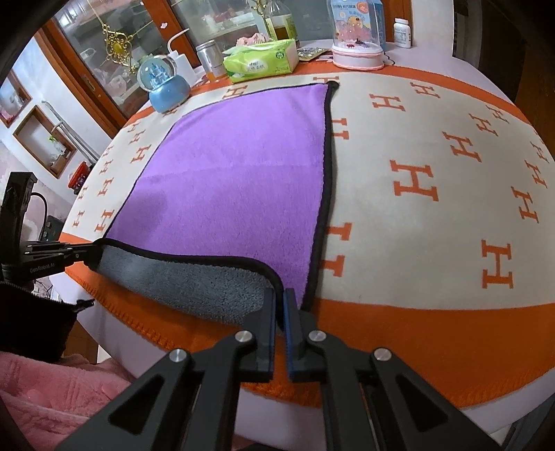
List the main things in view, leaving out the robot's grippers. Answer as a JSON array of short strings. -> ["purple cloth with black edging", "patterned tablecloth", "table", "green tissue pack", "silver tumbler", "rounded blue object", "clear dome with a pink base", "small white bottle", "glass bottle", "pink fabric"]
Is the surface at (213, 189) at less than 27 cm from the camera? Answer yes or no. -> yes
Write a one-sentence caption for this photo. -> Two black robot grippers work at a partly folded purple cloth on a round table with an orange and cream cover.
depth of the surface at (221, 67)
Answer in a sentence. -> The surface at (221, 67) is at a depth of 36.4 cm.
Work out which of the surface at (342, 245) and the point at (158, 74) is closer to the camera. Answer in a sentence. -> Of the surface at (342, 245) and the point at (158, 74), the one in front from the camera's view is the surface at (342, 245).
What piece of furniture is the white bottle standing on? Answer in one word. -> table
